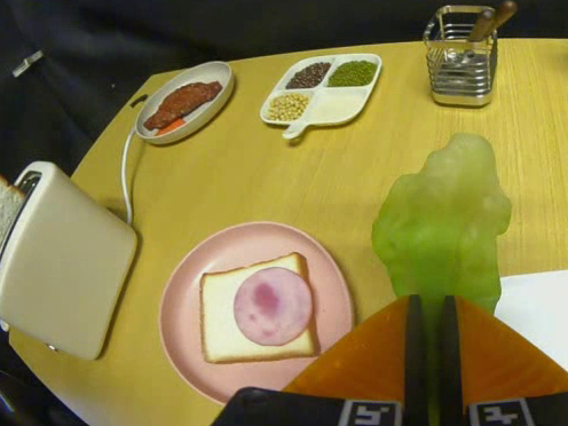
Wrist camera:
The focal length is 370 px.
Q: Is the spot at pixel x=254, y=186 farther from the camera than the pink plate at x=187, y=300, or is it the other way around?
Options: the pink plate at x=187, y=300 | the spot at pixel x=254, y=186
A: the spot at pixel x=254, y=186
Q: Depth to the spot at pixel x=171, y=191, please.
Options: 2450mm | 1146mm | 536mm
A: 536mm
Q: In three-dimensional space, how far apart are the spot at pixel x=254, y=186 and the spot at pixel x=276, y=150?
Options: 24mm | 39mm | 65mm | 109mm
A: 65mm
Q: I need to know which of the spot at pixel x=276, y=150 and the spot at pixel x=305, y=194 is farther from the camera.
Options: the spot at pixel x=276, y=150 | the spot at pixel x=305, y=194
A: the spot at pixel x=276, y=150
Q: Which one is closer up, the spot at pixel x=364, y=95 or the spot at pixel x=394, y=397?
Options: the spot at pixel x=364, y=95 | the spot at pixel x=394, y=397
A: the spot at pixel x=394, y=397
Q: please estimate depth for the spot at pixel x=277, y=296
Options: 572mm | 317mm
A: 317mm
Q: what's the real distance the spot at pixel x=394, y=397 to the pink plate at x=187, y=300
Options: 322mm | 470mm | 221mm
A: 322mm
